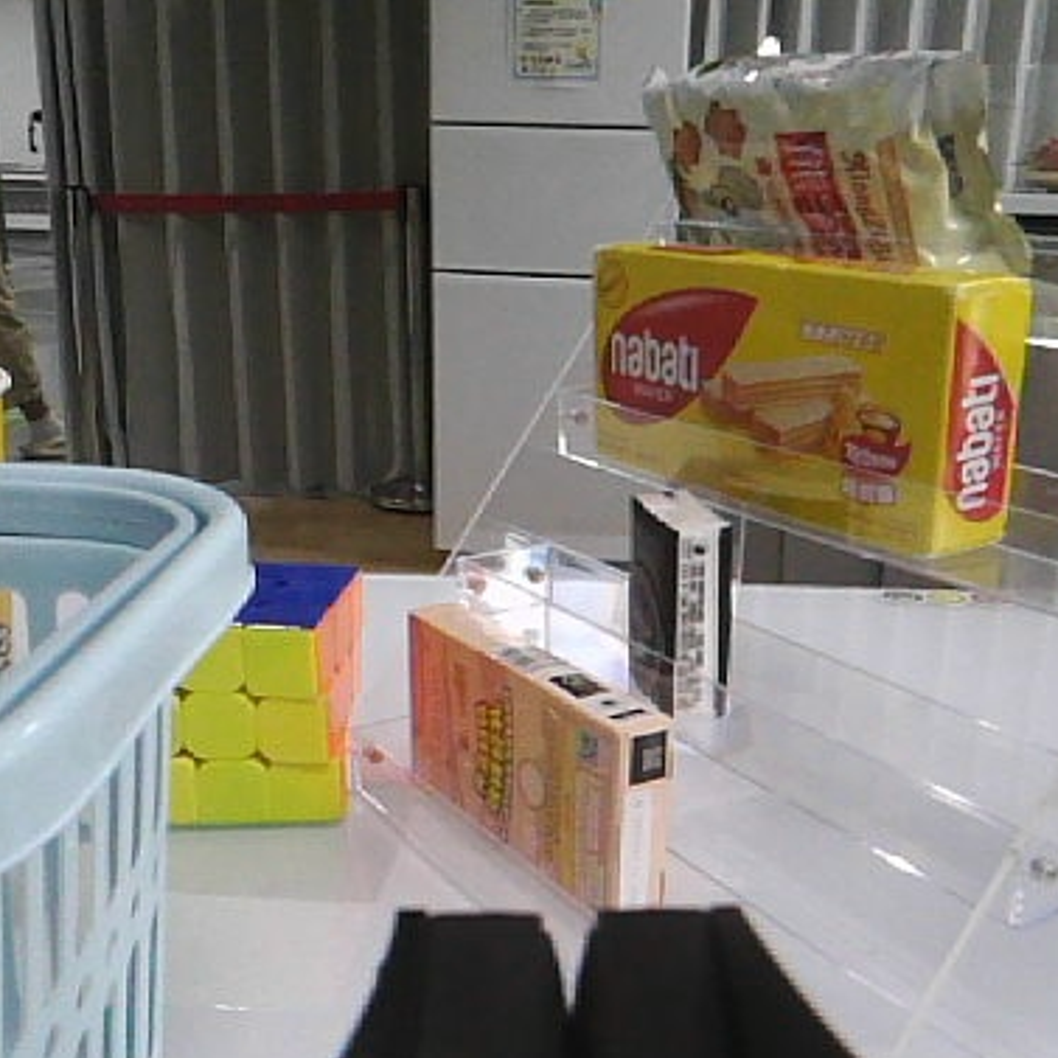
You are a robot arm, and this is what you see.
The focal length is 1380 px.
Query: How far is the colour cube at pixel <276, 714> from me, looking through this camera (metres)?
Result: It's roughly 0.563 metres from the lens.
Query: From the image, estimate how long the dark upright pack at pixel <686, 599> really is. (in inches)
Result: That's around 3.2 inches.
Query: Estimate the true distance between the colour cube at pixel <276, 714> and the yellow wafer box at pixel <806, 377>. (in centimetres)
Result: Roughly 24.8 centimetres.
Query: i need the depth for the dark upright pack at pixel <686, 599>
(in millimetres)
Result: Its depth is about 492 millimetres.
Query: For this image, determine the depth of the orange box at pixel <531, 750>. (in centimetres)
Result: Approximately 51.9 centimetres.
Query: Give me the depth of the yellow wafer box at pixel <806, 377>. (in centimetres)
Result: Roughly 49.1 centimetres from the viewpoint.
